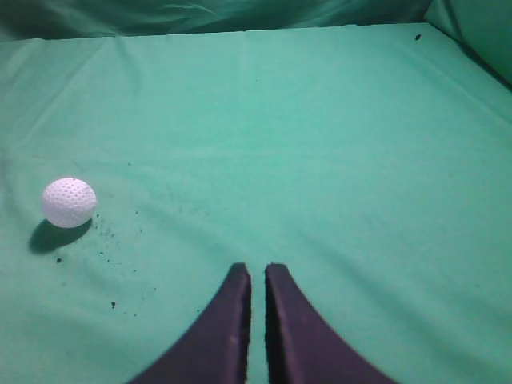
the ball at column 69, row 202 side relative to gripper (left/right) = left
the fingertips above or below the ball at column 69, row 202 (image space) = below
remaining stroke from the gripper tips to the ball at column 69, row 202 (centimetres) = 16.4
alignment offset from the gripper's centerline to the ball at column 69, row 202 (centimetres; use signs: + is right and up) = -13.4, -6.5
